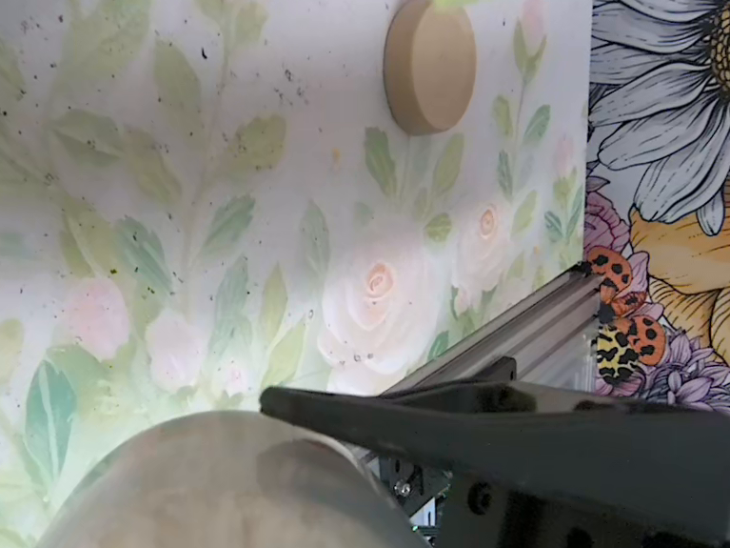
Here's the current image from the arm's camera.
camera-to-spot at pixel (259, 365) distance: 376 mm
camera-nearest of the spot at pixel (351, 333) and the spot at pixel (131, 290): the spot at pixel (131, 290)
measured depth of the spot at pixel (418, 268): 499 mm
